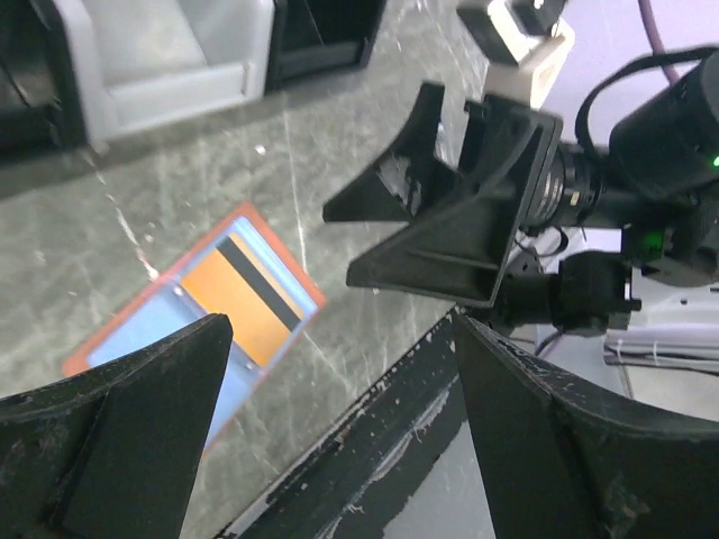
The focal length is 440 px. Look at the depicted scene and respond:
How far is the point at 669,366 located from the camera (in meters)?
0.72

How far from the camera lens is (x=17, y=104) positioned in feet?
0.77

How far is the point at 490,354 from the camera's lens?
11.1 centimetres

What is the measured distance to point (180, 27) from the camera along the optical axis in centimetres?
30.3

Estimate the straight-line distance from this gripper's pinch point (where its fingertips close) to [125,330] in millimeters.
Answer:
180

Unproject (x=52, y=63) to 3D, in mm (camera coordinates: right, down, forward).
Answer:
(-139, -95, 197)

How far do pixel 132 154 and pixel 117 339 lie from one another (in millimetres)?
116

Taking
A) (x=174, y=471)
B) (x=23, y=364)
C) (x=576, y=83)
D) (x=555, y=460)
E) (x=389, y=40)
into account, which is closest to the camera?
(x=555, y=460)

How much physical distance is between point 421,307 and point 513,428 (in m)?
0.36

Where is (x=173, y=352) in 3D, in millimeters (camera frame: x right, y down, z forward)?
(-45, 19, 106)

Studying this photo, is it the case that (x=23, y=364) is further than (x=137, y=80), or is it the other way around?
(x=137, y=80)

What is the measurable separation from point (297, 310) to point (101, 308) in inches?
5.22

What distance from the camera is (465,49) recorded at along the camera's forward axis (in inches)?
21.89

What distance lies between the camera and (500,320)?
0.53 metres

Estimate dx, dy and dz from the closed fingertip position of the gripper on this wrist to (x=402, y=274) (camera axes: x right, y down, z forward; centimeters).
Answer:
(2.2, -1.8, 8.7)

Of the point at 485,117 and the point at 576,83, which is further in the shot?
the point at 576,83

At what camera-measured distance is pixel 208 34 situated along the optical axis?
300 mm

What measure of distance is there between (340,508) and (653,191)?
32.1 cm

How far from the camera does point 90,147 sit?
261 mm

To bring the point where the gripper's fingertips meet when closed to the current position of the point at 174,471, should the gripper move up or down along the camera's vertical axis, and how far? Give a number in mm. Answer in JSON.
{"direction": "down", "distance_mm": 30}

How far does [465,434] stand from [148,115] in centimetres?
42.2

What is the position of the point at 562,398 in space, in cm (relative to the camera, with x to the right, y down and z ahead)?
(3.7, 2.3, 7.9)

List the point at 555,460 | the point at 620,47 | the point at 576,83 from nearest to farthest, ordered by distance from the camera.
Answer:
the point at 555,460 → the point at 620,47 → the point at 576,83

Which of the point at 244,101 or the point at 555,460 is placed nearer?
the point at 555,460

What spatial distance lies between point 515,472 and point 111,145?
282 millimetres

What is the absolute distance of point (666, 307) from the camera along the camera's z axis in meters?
0.41

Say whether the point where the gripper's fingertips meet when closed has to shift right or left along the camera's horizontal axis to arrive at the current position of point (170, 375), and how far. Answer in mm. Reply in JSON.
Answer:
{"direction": "left", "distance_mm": 45}
